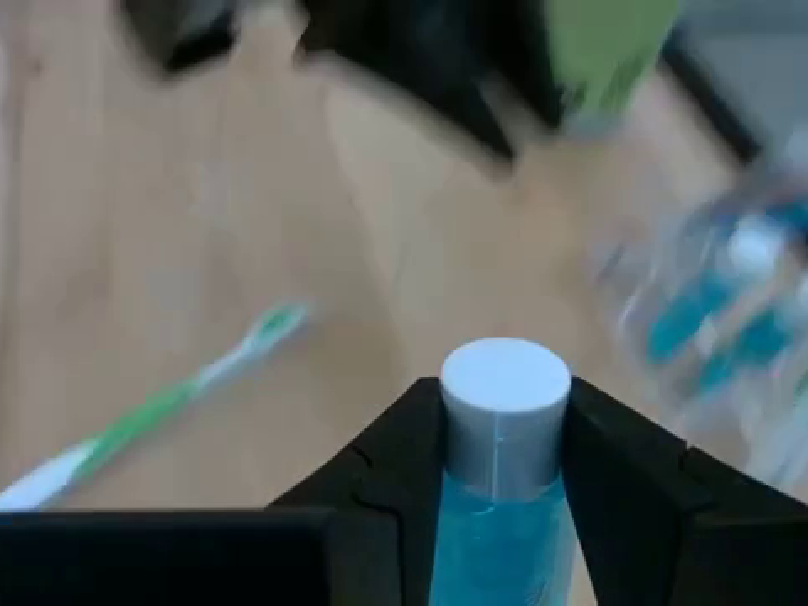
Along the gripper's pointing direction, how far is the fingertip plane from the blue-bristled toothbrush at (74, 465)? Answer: Something like 10.2 cm.
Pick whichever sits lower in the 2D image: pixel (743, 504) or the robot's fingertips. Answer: In the 2D image, pixel (743, 504) appears lower than the robot's fingertips.
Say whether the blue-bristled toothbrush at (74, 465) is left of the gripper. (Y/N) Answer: Y
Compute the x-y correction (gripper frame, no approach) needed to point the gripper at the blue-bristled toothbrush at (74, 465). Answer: The gripper should go 17.4 cm left and 9.3 cm down.
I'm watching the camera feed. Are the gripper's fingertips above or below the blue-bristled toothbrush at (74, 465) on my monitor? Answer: In the image, the gripper's fingertips are above the blue-bristled toothbrush at (74, 465).
